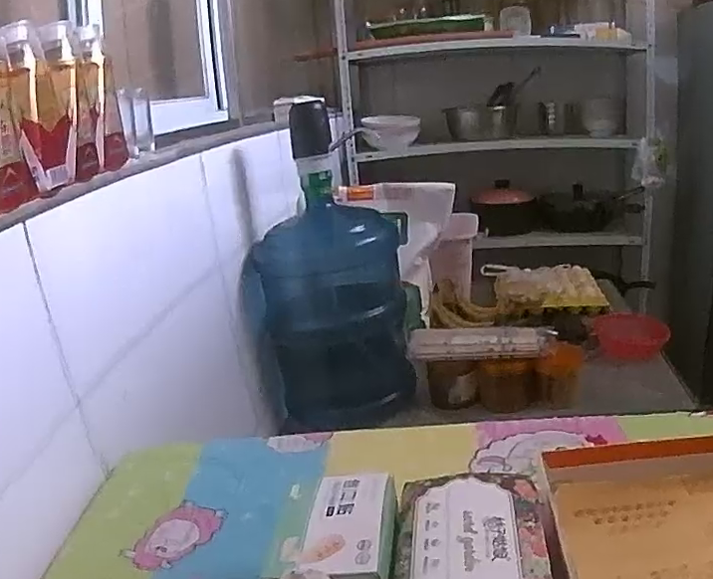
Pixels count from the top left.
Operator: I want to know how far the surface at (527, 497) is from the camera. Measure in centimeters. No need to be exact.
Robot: 33
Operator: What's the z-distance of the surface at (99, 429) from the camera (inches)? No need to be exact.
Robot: 24
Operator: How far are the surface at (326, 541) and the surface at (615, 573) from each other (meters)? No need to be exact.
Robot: 0.18
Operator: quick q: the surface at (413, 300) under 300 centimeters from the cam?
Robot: yes
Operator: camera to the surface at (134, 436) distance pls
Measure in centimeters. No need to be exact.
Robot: 67
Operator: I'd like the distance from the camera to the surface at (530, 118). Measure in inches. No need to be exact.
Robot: 87
